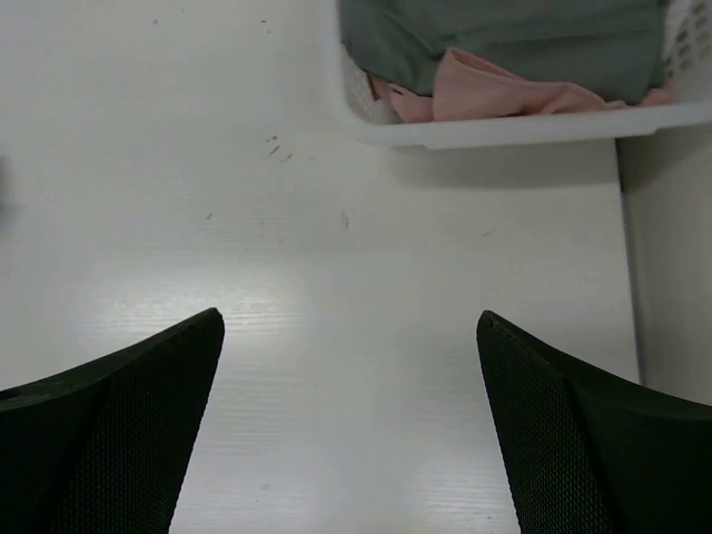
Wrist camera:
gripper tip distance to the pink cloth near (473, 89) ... 194 mm
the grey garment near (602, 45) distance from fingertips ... 264 mm
